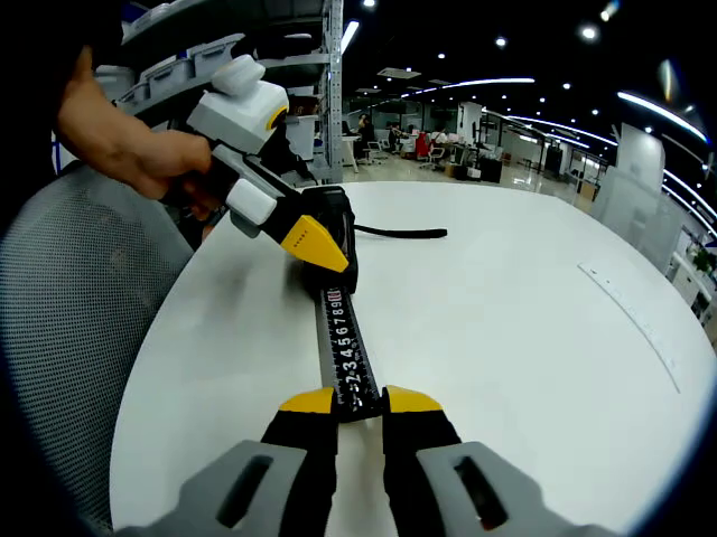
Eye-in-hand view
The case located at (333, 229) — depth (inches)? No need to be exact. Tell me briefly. In camera coordinates, the case located at (333, 229) has a depth of 7 inches.
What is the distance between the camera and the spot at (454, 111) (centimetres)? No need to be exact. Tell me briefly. The spot at (454, 111) lies at roughly 482 centimetres from the camera.
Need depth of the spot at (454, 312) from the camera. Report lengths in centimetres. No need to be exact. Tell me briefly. The estimated depth of the spot at (454, 312) from the camera is 19 centimetres.
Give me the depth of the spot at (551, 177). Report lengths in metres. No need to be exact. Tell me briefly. Relative to the camera, the spot at (551, 177) sits at a depth of 4.18 metres.
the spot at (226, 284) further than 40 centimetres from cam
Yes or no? no
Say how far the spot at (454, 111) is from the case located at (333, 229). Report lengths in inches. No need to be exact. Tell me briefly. The distance from the spot at (454, 111) to the case located at (333, 229) is 268 inches.
